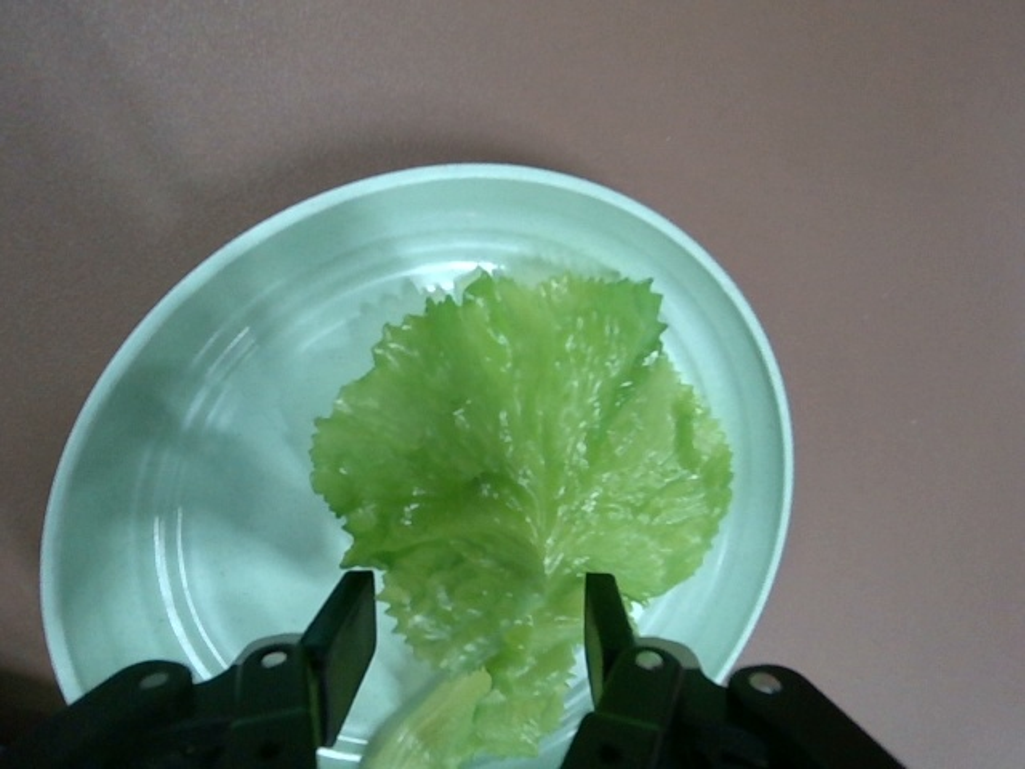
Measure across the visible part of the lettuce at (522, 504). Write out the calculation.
Physical span ~ 10.5 cm
Edge pixels: (377, 569), (715, 419)
Span in pixels = sqrt((715 - 377)**2 + (569 - 419)**2) = 370 px
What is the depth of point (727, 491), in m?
0.19
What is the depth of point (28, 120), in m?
0.13
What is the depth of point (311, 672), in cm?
11.4
